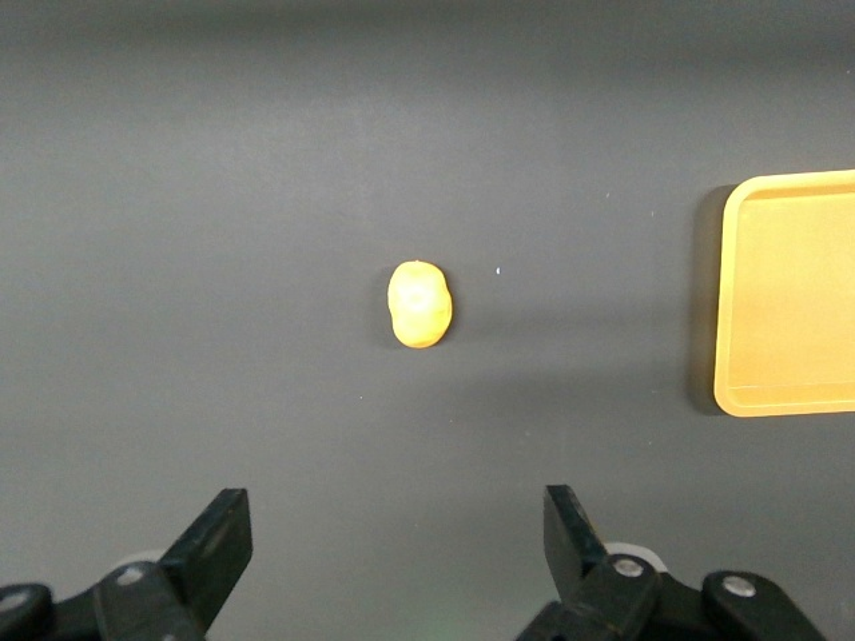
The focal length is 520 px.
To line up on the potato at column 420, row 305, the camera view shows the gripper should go up.
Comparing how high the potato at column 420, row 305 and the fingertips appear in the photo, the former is higher.
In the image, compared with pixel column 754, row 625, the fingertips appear higher.
